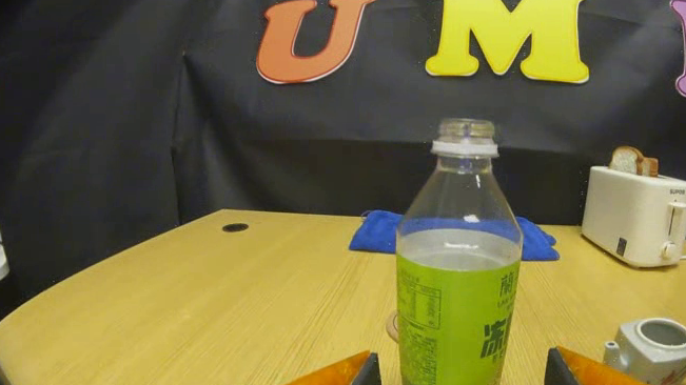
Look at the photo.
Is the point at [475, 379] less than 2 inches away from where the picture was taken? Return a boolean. False
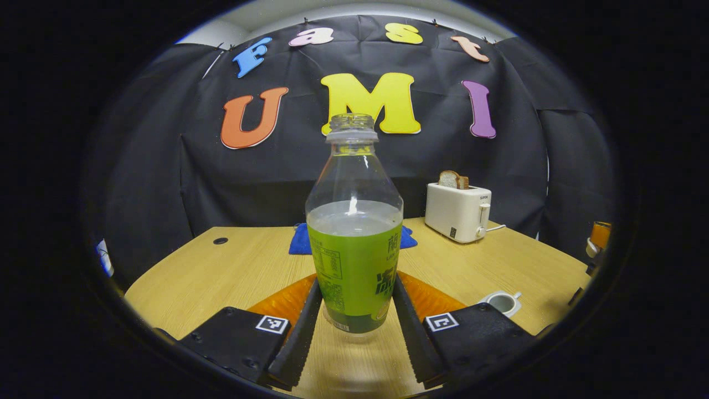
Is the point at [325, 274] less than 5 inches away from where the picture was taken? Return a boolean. True
